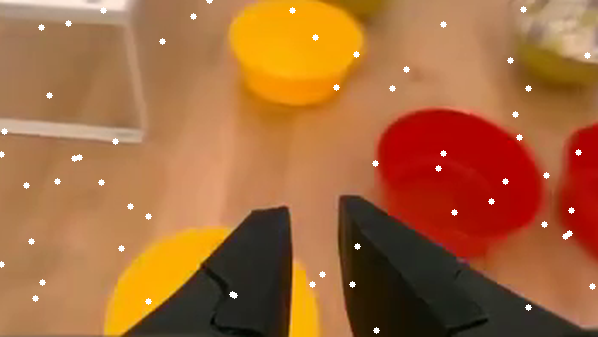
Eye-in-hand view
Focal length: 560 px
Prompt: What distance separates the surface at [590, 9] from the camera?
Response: about 55.4 centimeters

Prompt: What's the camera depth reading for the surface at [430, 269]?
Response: about 7.7 centimeters

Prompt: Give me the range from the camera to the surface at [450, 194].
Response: about 44.6 centimeters

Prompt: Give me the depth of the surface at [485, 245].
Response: about 38.8 centimeters

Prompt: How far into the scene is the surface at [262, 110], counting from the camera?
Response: about 49.2 centimeters

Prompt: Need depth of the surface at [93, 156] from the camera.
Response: about 44.3 centimeters

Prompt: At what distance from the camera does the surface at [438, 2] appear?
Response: about 62.2 centimeters

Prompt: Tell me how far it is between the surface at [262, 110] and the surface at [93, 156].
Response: about 15.0 centimeters

